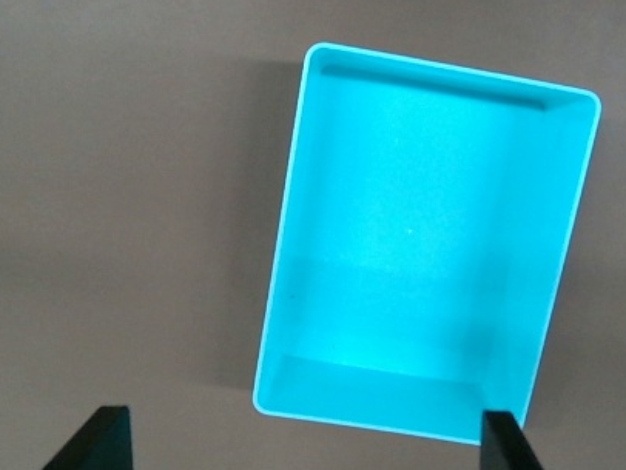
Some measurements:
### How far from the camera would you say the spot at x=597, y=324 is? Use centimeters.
59.8 cm

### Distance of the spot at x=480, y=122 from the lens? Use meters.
0.558 m

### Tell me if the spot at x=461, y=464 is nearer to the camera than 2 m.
Yes

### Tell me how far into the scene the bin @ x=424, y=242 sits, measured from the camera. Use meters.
0.586 m

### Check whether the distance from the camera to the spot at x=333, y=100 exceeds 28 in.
No

